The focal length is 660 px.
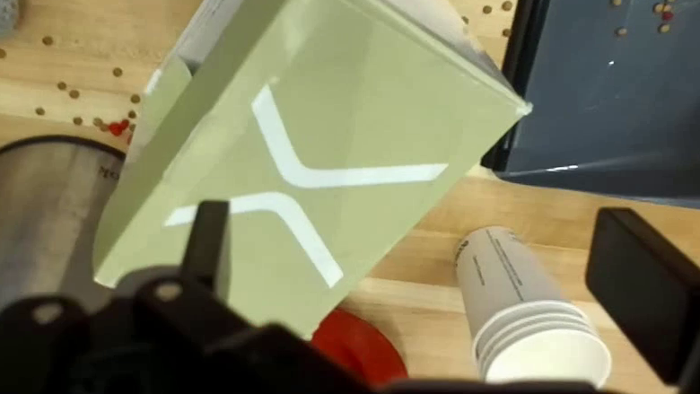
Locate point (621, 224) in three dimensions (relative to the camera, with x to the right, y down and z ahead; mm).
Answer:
(60, 6, 152)

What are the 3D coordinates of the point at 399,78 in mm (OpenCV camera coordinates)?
(18, -43, 240)

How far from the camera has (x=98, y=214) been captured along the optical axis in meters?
0.391

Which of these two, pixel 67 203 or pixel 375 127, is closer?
pixel 375 127

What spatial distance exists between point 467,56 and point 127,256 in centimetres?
15.6

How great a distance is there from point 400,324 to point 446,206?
0.125 meters

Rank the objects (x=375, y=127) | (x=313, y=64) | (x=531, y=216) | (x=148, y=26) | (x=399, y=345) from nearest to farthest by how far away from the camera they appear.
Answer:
(x=313, y=64)
(x=375, y=127)
(x=148, y=26)
(x=531, y=216)
(x=399, y=345)

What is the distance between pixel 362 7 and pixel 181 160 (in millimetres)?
85

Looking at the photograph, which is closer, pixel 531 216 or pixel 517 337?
pixel 517 337

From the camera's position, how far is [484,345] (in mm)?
435

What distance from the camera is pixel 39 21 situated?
0.372 m

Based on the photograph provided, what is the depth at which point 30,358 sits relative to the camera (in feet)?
0.302

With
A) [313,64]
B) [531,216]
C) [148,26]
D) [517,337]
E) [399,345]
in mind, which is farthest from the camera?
[399,345]

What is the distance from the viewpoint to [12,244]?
350 millimetres

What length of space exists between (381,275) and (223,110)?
322 mm

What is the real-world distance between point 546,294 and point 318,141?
250 millimetres

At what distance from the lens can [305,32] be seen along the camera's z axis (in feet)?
0.707

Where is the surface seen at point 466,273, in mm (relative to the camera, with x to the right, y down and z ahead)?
(83, 55, 492)

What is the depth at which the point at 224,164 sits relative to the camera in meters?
0.243

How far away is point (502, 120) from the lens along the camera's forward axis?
26.5 centimetres

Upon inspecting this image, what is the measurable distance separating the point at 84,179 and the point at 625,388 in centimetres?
51.7

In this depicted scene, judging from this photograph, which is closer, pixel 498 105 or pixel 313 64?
pixel 313 64

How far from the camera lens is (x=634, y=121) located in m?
0.457
